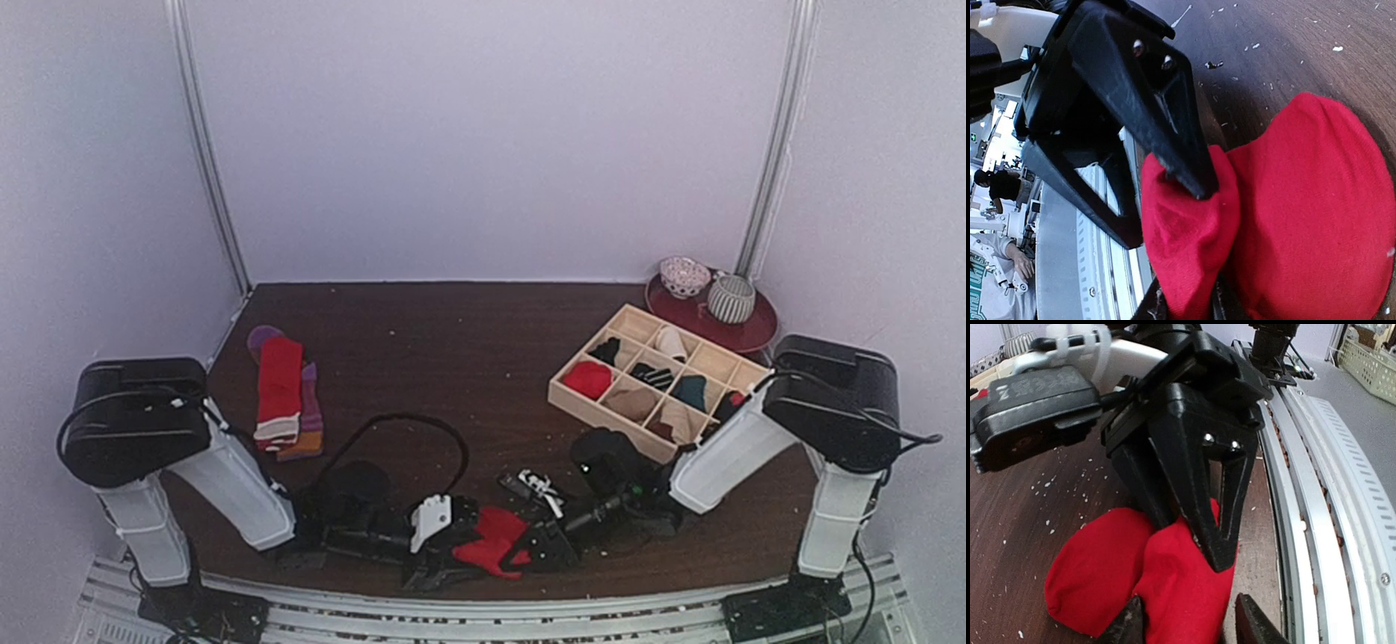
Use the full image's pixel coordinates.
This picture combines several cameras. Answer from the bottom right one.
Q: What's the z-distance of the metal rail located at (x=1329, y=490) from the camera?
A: About 17.3 cm
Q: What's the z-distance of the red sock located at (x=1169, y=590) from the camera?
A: About 8.6 cm
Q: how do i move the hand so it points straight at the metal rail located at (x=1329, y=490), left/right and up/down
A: Right 12.3 cm, then up 1.4 cm
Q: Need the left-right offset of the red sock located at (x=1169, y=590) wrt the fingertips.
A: Left 0.9 cm
